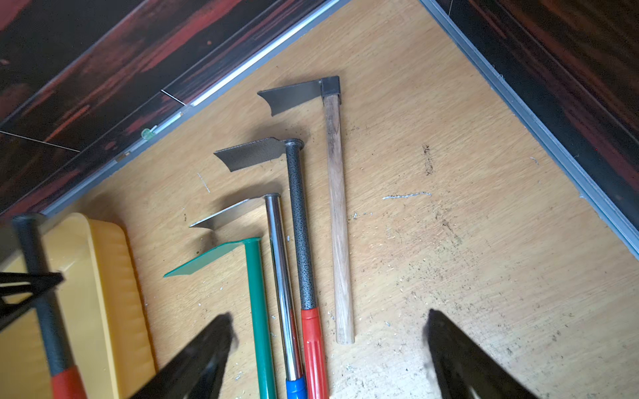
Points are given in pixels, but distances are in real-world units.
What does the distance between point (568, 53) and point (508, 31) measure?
0.287 feet

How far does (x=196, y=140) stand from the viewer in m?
0.443

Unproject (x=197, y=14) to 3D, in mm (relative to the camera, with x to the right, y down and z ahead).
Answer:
(-205, -277, 360)

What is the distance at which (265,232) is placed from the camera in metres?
0.366

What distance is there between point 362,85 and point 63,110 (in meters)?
0.518

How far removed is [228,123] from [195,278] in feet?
0.881

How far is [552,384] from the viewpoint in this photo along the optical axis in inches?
9.50

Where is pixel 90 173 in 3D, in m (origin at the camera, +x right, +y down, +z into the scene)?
(-0.537, -0.051, 0.513)

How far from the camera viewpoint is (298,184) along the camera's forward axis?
33.8cm

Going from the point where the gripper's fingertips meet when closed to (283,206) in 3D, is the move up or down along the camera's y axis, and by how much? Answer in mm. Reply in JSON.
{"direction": "up", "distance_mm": 37}

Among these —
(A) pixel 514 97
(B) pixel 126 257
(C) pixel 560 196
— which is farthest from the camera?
(B) pixel 126 257

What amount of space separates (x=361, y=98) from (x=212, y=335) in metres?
0.361

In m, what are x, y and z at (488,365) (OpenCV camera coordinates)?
(0.048, 0.045, 0.064)

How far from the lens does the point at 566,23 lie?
242 mm

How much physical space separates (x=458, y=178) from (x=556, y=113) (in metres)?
0.160

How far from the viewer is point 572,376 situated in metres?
0.238

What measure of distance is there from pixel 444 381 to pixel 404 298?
0.231 m

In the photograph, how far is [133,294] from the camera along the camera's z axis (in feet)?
1.250

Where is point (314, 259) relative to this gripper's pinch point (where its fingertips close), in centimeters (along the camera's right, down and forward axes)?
(-1.4, 3.6, 24.0)

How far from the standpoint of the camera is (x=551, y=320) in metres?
0.252

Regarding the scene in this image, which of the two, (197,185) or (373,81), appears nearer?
(373,81)

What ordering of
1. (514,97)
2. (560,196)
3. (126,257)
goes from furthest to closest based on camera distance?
(126,257) > (514,97) > (560,196)

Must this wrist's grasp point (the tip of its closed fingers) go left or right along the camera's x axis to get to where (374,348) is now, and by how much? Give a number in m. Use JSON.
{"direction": "right", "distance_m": 0.066}

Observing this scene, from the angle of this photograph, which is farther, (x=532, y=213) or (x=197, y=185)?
(x=197, y=185)

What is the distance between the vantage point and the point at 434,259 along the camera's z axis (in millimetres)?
294

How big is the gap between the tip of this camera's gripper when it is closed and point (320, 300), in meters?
0.243

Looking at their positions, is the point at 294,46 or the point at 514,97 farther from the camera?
the point at 294,46
